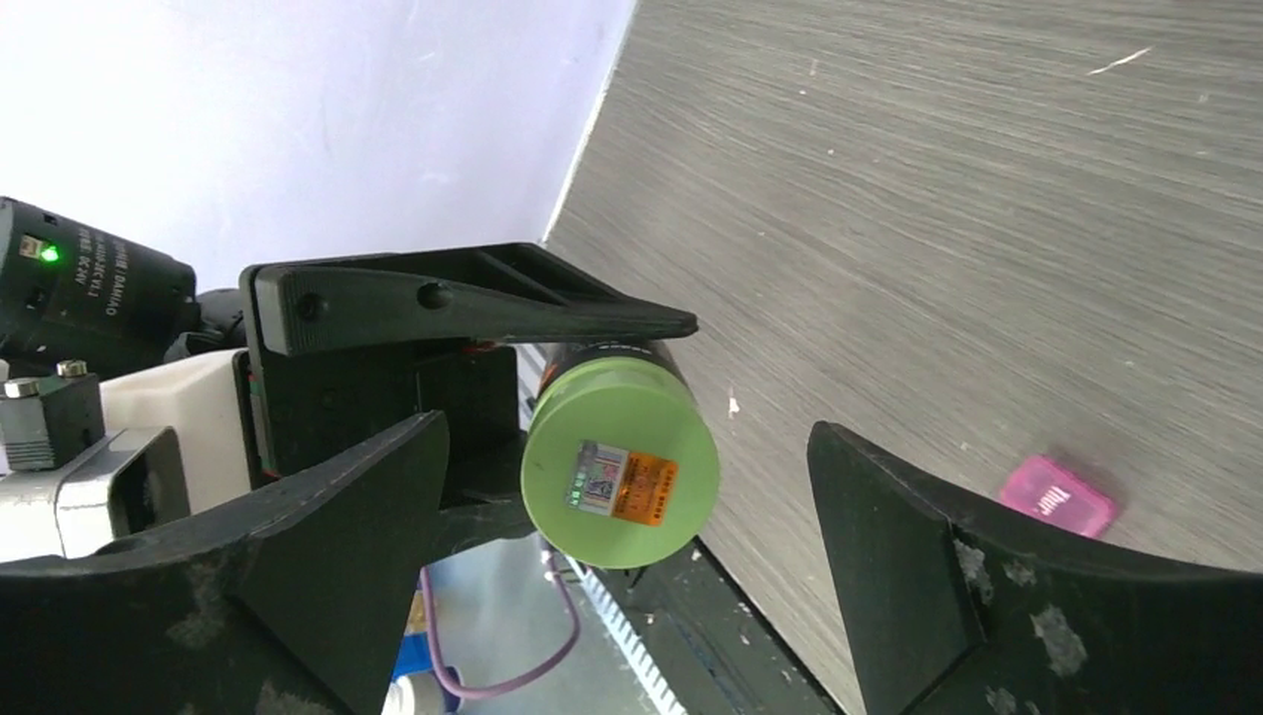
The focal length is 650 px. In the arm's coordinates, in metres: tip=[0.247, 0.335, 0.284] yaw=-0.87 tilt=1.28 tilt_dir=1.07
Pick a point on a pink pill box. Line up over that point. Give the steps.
Pink pill box: pixel (1046, 492)
Where the gripper would land: (1029, 469)
Offset right in the image ≈ 0.005 m
Offset up in the image ≈ -0.011 m
Image right, in the arm's axes = (cos(yaw), sin(yaw)) = (cos(-0.87), sin(-0.87)) = (0.645, -0.764)
Image up, in the arm's axes = (-sin(yaw), cos(yaw)) = (0.764, 0.645)
Move = offset right × image right + offset up × image up = 0.005 × (0.645, -0.764) + (-0.011) × (0.764, 0.645) = (-0.005, -0.011) m
Target = tip + move = (0.247, 0.335) + (-0.005, -0.011) = (0.242, 0.324) m
Length of the move = √((-0.005)² + (-0.011)²) = 0.012 m
Lined up before moving (within 0.02 m)? 0.012 < 0.02, so yes
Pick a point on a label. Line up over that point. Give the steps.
Label: pixel (624, 480)
Where the gripper would land: (1029, 469)
Offset right in the image ≈ -0.010 m
Offset up in the image ≈ -0.011 m
Image right, in the arm's axes = (cos(yaw), sin(yaw)) = (cos(-0.87), sin(-0.87)) = (0.645, -0.764)
Image up, in the arm's axes = (-sin(yaw), cos(yaw)) = (0.764, 0.645)
Move = offset right × image right + offset up × image up = -0.010 × (0.645, -0.764) + (-0.011) × (0.764, 0.645) = (-0.015, 0.001) m
Target = tip + move = (0.247, 0.335) + (-0.015, 0.001) = (0.232, 0.336) m
Length of the move = √((-0.015)² + 0.001²) = 0.015 m
Lined up before moving (within 0.02 m)? 0.015 < 0.02, so yes
